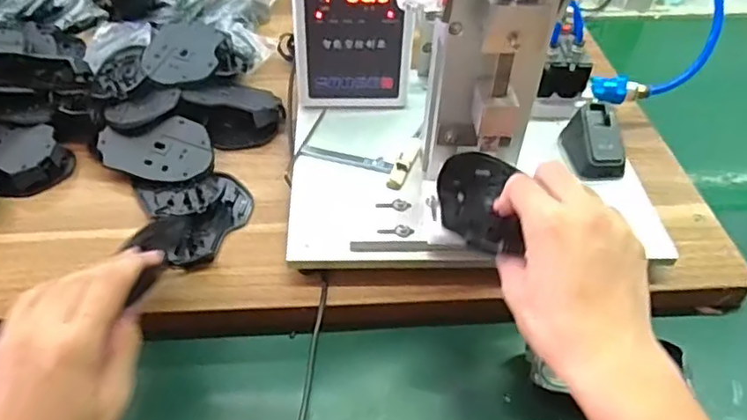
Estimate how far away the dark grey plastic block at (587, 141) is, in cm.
53.9
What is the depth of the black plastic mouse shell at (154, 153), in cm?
57.7
